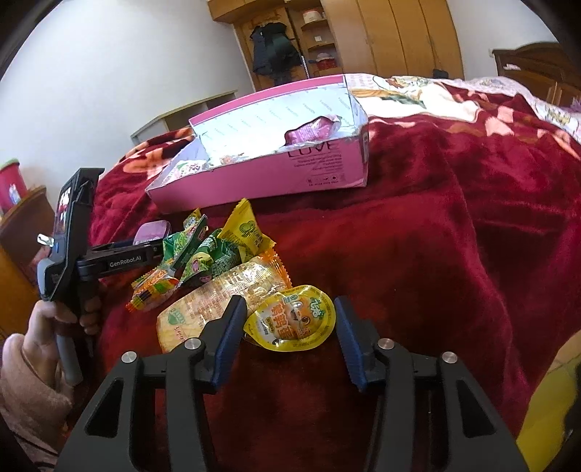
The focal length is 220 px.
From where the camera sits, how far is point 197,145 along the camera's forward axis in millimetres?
352

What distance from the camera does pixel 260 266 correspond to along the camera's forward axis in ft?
0.464

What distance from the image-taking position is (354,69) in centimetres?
201.6

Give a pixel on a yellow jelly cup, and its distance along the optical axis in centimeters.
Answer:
[290, 320], 10.8 centimeters

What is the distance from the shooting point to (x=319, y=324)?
0.108 meters

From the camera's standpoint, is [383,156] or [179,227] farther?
[179,227]

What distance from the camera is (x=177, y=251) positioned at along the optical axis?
0.603ft

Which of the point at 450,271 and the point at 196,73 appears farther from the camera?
the point at 196,73

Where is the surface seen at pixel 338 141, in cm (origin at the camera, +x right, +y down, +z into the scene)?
(3.9, -8.4, 16.8)

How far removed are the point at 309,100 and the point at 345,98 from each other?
0.052 meters

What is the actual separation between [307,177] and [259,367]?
161 millimetres

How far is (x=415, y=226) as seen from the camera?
0.418 ft

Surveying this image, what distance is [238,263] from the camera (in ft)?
0.505

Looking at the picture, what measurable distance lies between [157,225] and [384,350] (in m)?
0.295

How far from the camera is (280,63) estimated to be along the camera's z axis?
2.381m

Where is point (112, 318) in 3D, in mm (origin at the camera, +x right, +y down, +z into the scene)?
(-182, 76, 164)

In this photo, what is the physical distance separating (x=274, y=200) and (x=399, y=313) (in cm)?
17.4

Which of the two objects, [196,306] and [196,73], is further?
[196,73]
